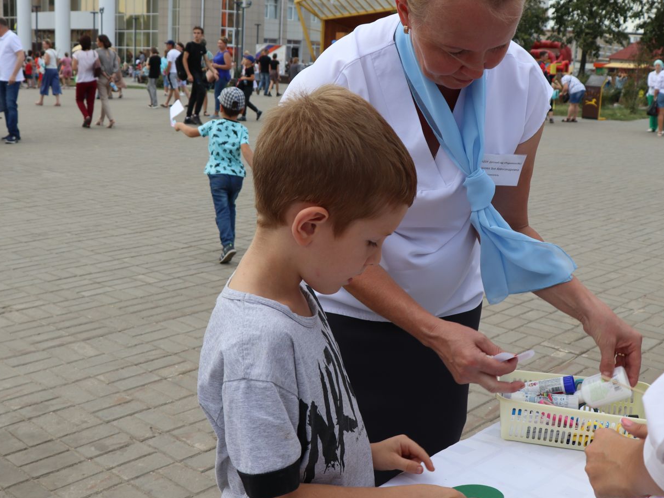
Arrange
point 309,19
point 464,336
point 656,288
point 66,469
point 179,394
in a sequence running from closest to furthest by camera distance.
point 464,336 → point 66,469 → point 179,394 → point 656,288 → point 309,19

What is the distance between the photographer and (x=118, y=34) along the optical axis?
53.5 m

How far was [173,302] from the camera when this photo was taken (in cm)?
522

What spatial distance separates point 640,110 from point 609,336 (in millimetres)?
29838

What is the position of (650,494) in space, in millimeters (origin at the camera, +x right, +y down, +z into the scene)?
(423, 326, 1062)

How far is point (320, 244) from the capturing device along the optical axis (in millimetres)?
1382

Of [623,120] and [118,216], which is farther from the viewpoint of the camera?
[623,120]

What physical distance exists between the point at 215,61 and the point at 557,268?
16.3 meters

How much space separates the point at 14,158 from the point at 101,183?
7.29 feet

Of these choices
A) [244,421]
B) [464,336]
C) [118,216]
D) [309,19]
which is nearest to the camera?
[244,421]

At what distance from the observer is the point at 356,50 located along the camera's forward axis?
1.93 meters

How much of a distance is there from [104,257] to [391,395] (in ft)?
14.9

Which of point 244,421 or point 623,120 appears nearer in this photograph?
point 244,421

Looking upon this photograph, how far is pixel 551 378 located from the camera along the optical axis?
197cm

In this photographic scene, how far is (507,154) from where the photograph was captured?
206cm

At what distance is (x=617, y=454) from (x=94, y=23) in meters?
54.9

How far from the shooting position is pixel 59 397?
12.3 feet

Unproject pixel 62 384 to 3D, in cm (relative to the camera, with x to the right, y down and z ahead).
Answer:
(-133, 67, 388)

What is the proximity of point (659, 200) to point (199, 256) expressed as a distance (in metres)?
6.50

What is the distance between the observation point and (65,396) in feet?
12.3

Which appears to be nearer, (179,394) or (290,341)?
(290,341)

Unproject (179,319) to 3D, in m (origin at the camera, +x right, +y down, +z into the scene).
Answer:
(-0.95, 0.44, 4.90)

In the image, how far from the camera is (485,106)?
6.53ft
